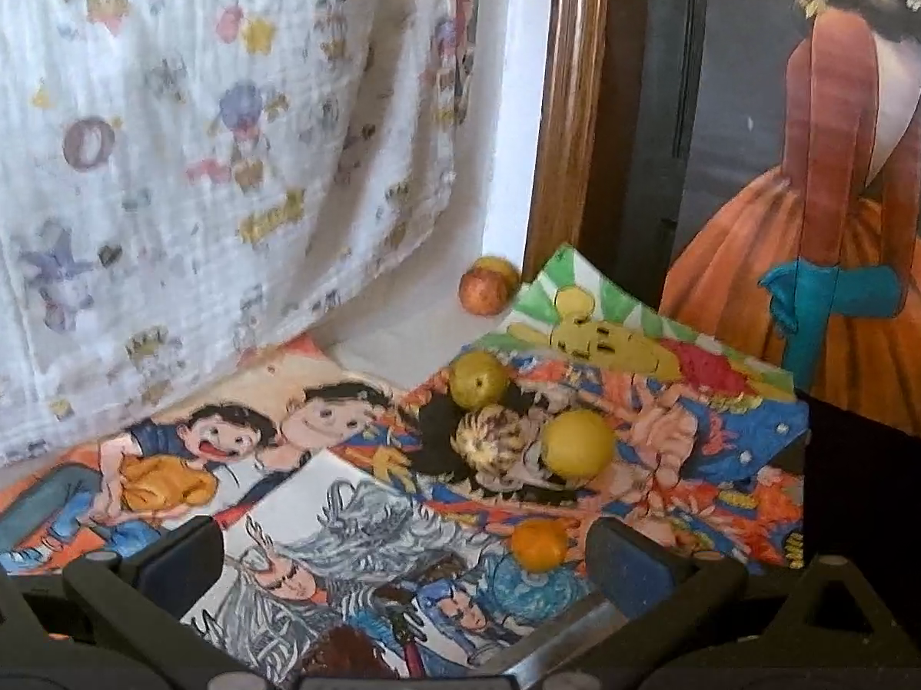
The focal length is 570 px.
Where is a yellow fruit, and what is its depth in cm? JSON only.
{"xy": [576, 441], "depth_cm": 41.6}
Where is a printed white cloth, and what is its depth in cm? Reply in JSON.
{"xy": [111, 115], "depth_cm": 29.7}
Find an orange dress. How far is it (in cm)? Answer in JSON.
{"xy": [829, 139], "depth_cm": 63.3}
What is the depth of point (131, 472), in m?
0.393
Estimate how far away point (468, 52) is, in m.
0.626
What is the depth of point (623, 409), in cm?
51.5
